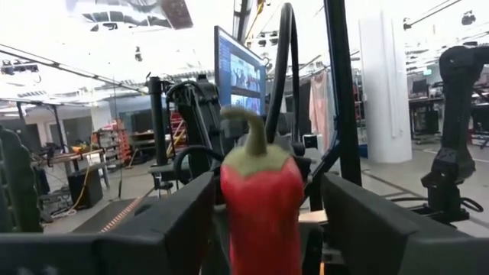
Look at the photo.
Check whether the red chili at pixel x=262, y=186 sits less than 2cm away from the jaw tips. Answer: yep
